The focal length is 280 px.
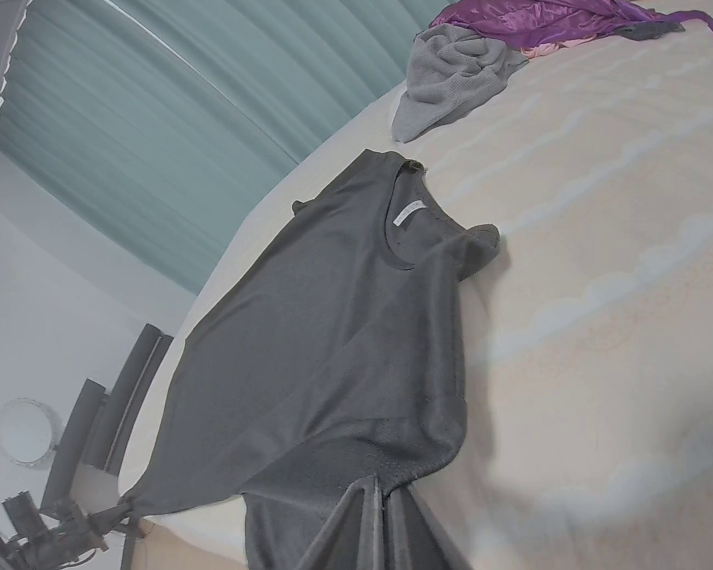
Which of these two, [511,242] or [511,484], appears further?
[511,242]

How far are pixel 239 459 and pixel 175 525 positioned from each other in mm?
170

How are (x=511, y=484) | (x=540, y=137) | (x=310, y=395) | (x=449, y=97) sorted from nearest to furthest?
(x=511, y=484)
(x=310, y=395)
(x=540, y=137)
(x=449, y=97)

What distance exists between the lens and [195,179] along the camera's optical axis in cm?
178.0

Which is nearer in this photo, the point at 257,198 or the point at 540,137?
the point at 540,137

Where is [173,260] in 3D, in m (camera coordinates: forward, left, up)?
(2.273, 1.596, 0.257)

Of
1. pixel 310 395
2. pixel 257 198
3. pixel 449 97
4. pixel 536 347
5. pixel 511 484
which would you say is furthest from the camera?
pixel 257 198

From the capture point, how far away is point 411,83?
36.9cm

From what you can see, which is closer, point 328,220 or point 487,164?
point 487,164

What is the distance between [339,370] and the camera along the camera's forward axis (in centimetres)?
16.8

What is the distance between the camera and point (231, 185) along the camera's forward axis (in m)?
1.804

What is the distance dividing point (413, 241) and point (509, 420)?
159mm

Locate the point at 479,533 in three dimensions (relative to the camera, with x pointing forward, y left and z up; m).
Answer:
(0.075, -0.046, -0.093)

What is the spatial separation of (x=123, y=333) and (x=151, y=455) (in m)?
2.187

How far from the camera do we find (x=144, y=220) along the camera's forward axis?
198.2 cm

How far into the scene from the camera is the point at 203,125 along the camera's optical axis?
152.8 centimetres

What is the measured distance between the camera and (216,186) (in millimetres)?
1814

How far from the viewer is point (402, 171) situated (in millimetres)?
305

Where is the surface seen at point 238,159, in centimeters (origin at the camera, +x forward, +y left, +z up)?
(168.5, 73.7, 80.0)

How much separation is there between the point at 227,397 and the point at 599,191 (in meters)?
0.375

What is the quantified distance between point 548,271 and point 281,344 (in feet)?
0.742

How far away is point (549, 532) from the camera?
0.199 ft

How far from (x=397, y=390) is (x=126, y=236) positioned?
9.221 ft
